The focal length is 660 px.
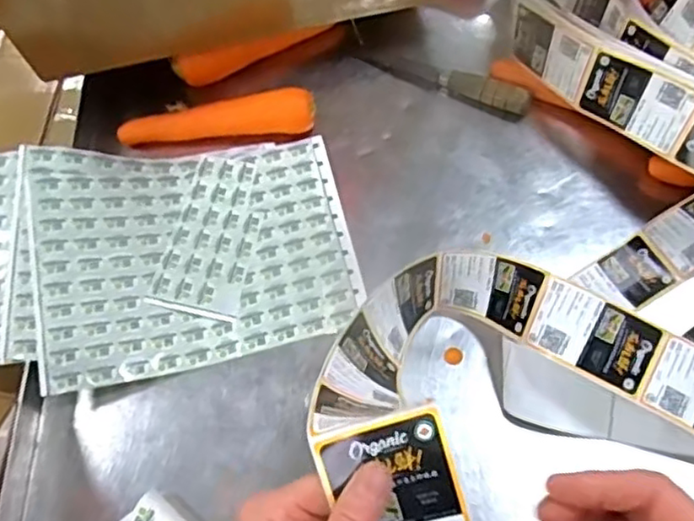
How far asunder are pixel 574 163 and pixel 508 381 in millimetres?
245

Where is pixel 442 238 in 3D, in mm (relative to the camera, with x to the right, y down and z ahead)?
(93, -22, 637)

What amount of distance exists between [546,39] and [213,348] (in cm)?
42.5

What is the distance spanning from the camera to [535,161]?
26.11 inches

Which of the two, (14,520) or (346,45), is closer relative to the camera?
(14,520)

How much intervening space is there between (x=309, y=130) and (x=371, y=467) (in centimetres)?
45.1

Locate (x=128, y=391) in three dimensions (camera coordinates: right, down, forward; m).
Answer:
(-0.195, 0.118, 0.605)

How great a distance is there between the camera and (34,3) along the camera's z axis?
711mm

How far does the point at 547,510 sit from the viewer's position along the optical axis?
28.0cm

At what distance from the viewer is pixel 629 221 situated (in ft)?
2.054

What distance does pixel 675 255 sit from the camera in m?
0.590

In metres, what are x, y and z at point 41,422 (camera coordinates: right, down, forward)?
(-0.267, 0.143, 0.599)

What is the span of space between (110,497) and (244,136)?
1.199 feet

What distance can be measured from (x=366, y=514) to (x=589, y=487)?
99 millimetres

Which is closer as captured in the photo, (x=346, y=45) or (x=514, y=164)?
(x=514, y=164)

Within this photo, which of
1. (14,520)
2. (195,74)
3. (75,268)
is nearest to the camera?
(14,520)

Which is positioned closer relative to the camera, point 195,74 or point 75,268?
point 75,268

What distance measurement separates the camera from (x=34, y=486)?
579mm

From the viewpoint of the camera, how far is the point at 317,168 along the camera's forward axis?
2.227ft

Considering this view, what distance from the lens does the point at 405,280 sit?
54.8cm

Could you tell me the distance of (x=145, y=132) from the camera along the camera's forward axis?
69.8cm

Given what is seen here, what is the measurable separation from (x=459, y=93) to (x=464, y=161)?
78 millimetres

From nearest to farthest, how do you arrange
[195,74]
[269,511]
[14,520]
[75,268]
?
[269,511] → [14,520] → [75,268] → [195,74]
